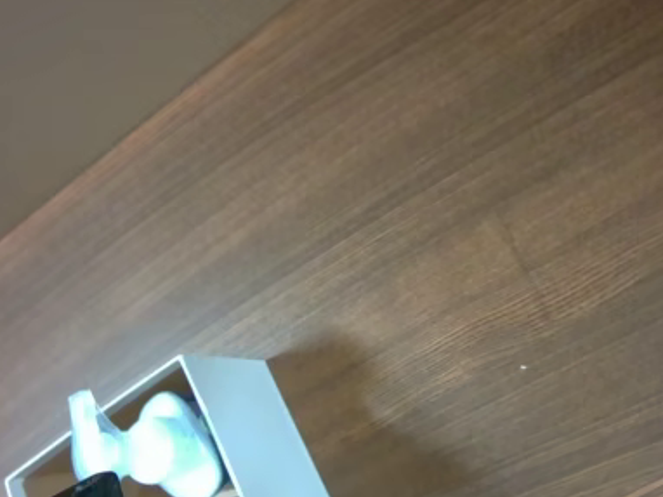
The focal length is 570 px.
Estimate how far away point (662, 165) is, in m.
0.401
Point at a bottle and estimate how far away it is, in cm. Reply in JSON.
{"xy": [164, 452], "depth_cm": 35.2}
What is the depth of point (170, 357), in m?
0.514
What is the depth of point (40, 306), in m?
0.579
